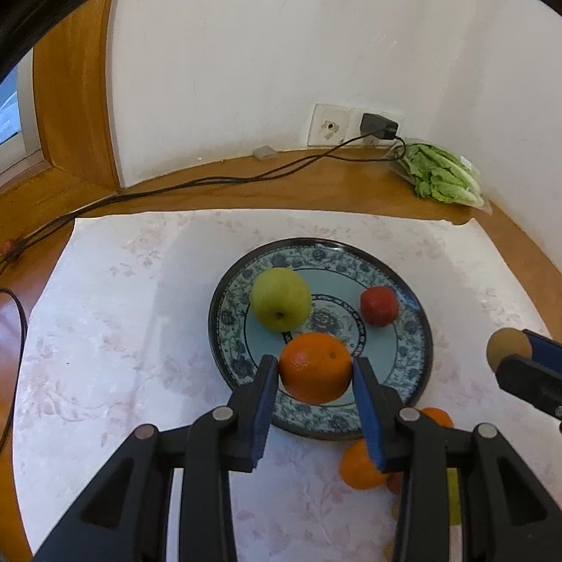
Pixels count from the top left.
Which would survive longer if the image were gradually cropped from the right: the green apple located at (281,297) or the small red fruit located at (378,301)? the green apple
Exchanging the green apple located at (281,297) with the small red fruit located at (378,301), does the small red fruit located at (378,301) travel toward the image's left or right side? left
